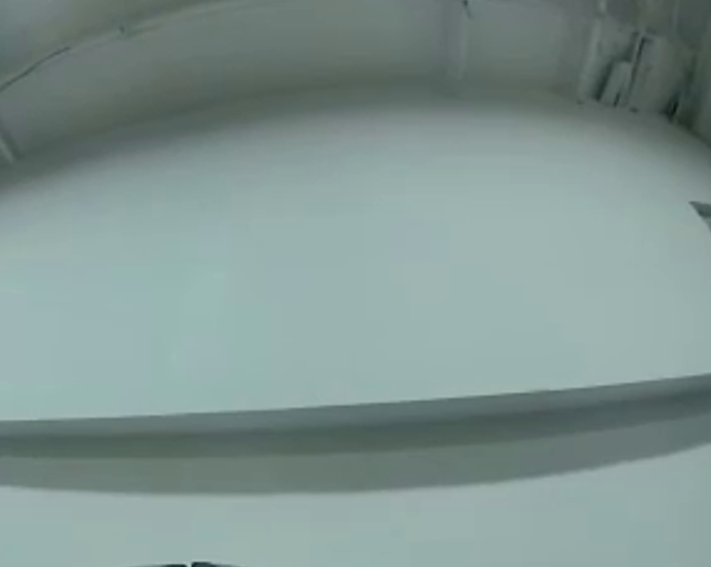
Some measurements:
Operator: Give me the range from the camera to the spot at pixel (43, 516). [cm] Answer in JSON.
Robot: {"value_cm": 60.6}
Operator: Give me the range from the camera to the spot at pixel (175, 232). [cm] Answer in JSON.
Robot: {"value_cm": 113.5}
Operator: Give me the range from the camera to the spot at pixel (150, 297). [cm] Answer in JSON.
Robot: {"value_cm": 94.3}
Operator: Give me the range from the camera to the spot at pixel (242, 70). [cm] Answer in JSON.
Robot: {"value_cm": 175.7}
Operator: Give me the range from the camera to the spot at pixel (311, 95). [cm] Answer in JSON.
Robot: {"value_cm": 185.5}
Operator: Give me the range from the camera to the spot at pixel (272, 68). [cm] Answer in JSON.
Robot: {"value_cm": 178.9}
